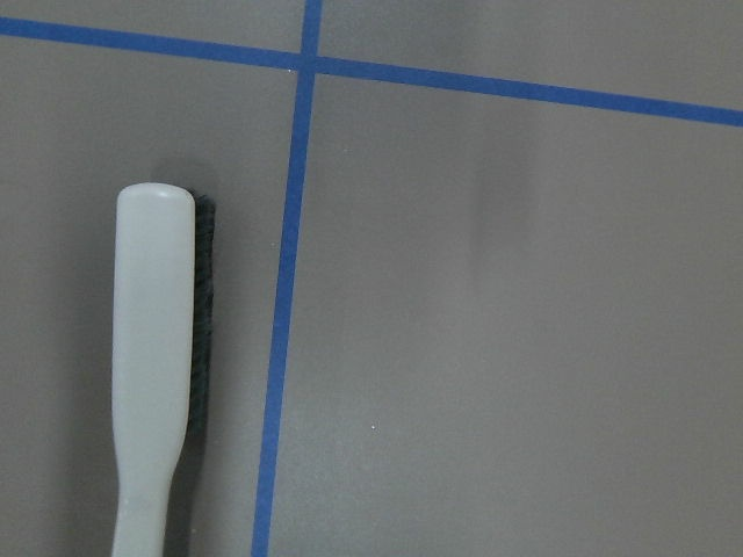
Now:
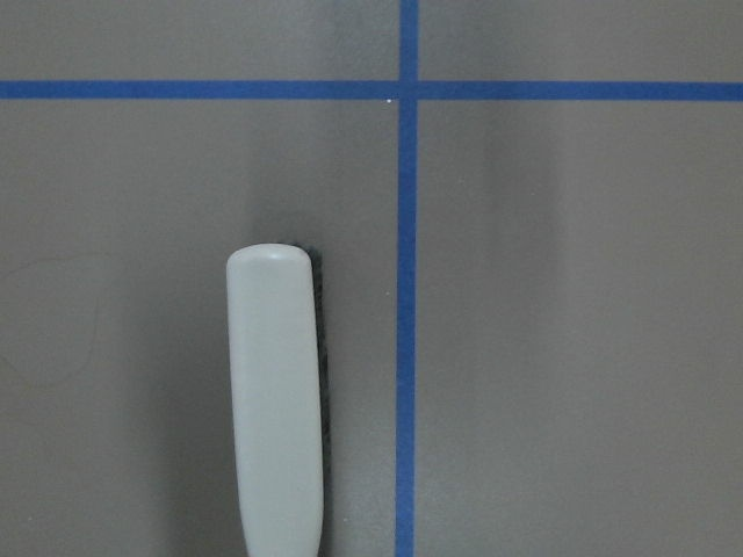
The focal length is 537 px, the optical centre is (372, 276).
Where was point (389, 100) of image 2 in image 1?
[289, 70]
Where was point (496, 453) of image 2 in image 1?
[355, 390]
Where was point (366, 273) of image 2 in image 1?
[255, 223]
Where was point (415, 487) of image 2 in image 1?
[281, 415]
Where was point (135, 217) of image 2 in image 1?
[44, 150]
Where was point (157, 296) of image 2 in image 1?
[59, 225]
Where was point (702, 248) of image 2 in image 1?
[546, 231]
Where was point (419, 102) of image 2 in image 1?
[317, 75]
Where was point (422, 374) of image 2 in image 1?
[296, 317]
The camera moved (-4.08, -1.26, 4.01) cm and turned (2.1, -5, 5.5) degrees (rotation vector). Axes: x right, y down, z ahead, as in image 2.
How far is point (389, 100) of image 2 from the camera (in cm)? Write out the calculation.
In image 1: (289, 70)
Lens distortion: small
Without the rotation = (289, 70) rotated by (-2.1, 5, -5.5) degrees = (319, 101)
Parallax in x = 319 − 389 = -70 px
Pixels from centre = 319 − 372 = -53 px
Depth = (focal length × move right − pixels from centre × move ahead) ÷ parallax = (537 × (-4.08) − (-53) × 4.01) ÷ (-70) = (-2190.96 − (-212.53)) ÷ (-70) = -1978.43 ÷ (-70) = 28.3 cm
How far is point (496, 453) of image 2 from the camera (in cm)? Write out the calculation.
In image 1: (355, 390)
Lens distortion: small
Without the rotation = (355, 390) rotated by (-2.1, 5, -5.5) degrees = (414, 410)
Parallax in x = 414 − 496 = -82 px
Pixels from centre = 414 − 372 = 42 px
Depth = (focal length × move right − pixels from centre × move ahead) ÷ parallax = (537 × (-4.08) − 42 × 4.01) ÷ (-82) = (-2190.96 − 168.42) ÷ (-82) = -2359.38 ÷ (-82) = 28.8 cm
